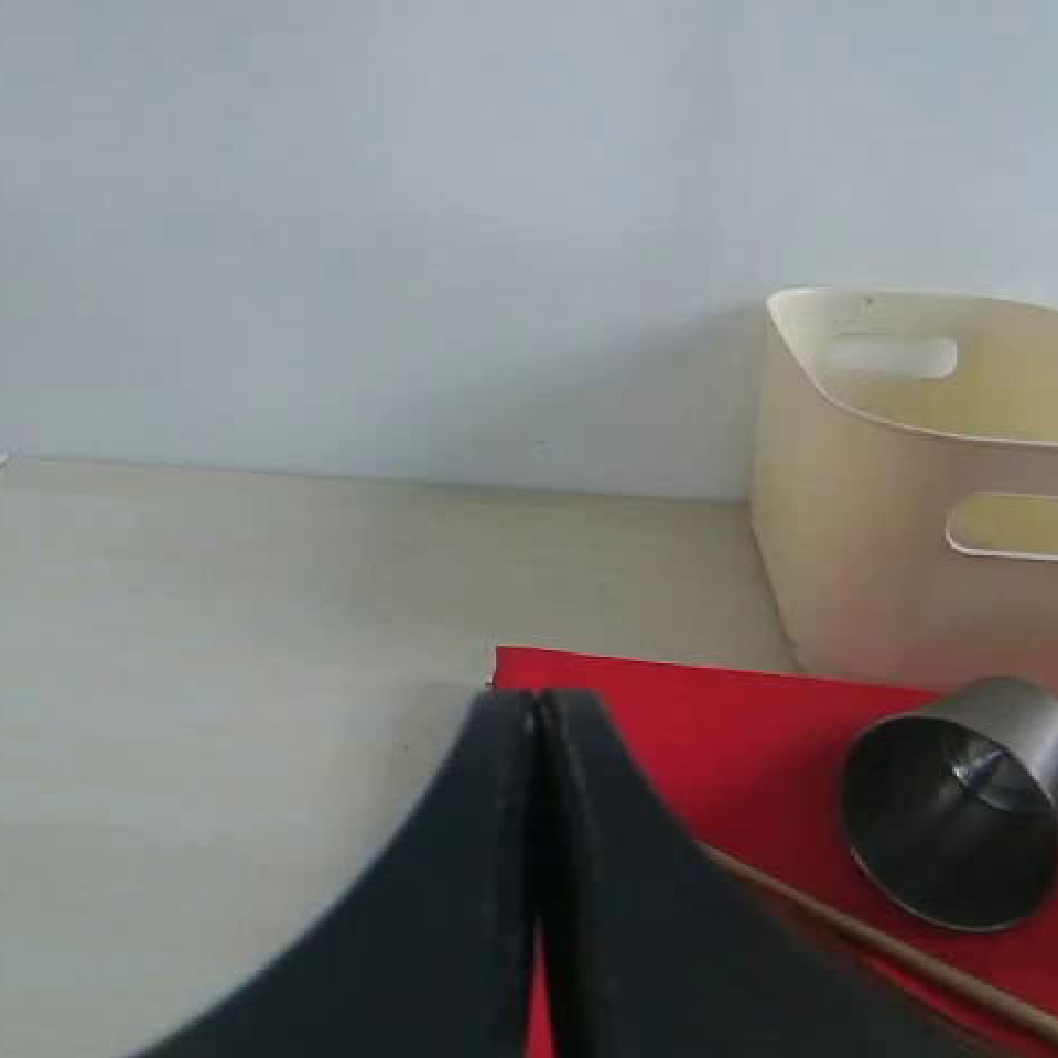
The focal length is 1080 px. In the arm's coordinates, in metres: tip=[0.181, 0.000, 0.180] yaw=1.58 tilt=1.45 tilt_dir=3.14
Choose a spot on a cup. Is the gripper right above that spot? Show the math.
Cup: pixel (964, 799)
Going straight down, the gripper lands: below the picture
Gap right in the picture ≈ 0.175 m
Gap up in the picture ≈ 0.217 m
Picture right, in the arm's axes = (cos(yaw), sin(yaw)) = (cos(1.58), sin(1.58)) = (-0.009, 1.000)
Picture up, in the arm's axes = (-sin(yaw), cos(yaw)) = (-1.000, -0.009)
Move = gap right * picture right + gap up * picture up = 0.175 * (-0.009, 1.000) + 0.217 * (-1.000, -0.009) = (-0.219, 0.173) m
New position = tip + move = (0.181, 0.000) + (-0.219, 0.173) = (-0.038, 0.173) m
Distance to move = sqrt((-0.219)^2 + 0.173^2) = 0.279 m
Lined up (within 0.02 m)? 0.279 >= 0.02, so no
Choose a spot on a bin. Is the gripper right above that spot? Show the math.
Bin: pixel (997, 494)
Going straight down, the gripper lands: below the picture
Gap right in the picture ≈ 0.191 m
Gap up in the picture ≈ 0.286 m
Picture right, in the arm's axes = (cos(yaw), sin(yaw)) = (cos(1.58), sin(1.58)) = (-0.009, 1.000)
Picture up, in the arm's axes = (-sin(yaw), cos(yaw)) = (-1.000, -0.009)
Move = gap right * picture right + gap up * picture up = 0.191 * (-0.009, 1.000) + 0.286 * (-1.000, -0.009) = (-0.288, 0.188) m
New position = tip + move = (0.181, 0.000) + (-0.288, 0.188) = (-0.107, 0.188) m
Distance to move = sqrt((-0.288)^2 + 0.188^2) = 0.344 m
Lined up (within 0.02 m)? 0.344 >= 0.02, so no
